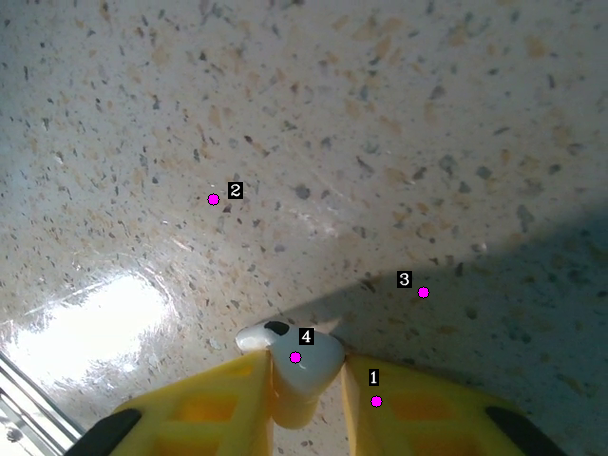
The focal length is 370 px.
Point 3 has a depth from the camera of 7cm.
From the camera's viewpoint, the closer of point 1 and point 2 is point 1.
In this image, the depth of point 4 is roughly 8cm.
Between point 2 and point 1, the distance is 6cm.
